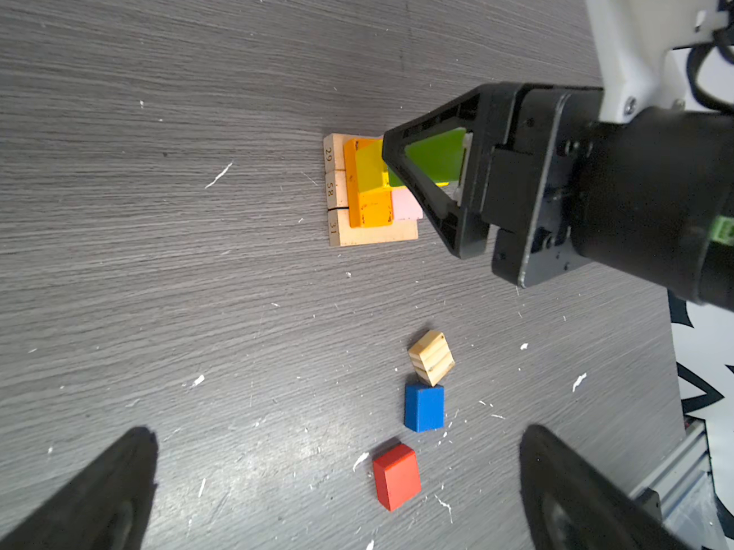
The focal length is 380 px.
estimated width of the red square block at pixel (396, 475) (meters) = 0.034
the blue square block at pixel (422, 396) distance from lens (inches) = 11.5
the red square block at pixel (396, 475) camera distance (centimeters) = 27.4
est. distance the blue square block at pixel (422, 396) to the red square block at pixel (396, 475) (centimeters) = 5.6
